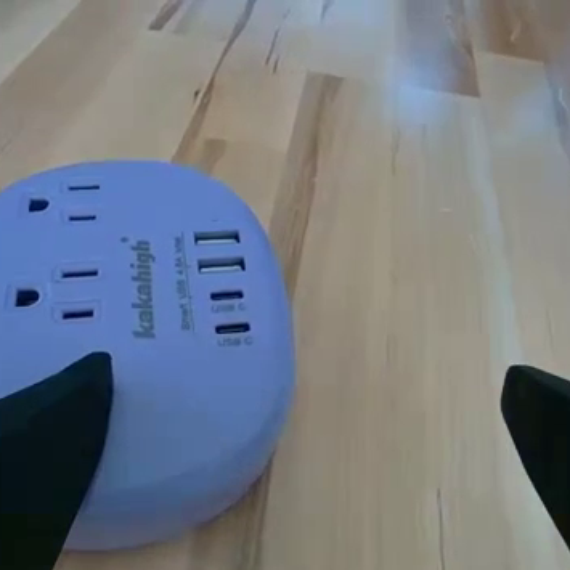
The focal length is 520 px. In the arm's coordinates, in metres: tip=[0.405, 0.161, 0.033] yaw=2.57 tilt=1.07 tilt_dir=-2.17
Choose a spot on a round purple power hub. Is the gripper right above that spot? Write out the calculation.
Round purple power hub: pixel (106, 321)
Spot straight below the gripper: (295, 456)
Error right in the image ~ -0.047 m
Error up in the image ~ 0.017 m
Image right, in the arm's axes = (cos(yaw), sin(yaw)) = (cos(2.57), sin(2.57)) = (-0.841, 0.541)
Image up, in the arm's axes = (-sin(yaw), cos(yaw)) = (-0.541, -0.841)
Move = error right * image right + error up * image up = -0.047 * (-0.841, 0.541) + 0.017 * (-0.541, -0.841) = (0.030, -0.040) m
New position = tip + move = (0.405, 0.161) + (0.030, -0.040) = (0.435, 0.121) m
Length of the move = sqrt(0.030**2 + (-0.040)**2) = 0.050 m
Lined up (within 0.02 m)? 0.050 >= 0.02, so no
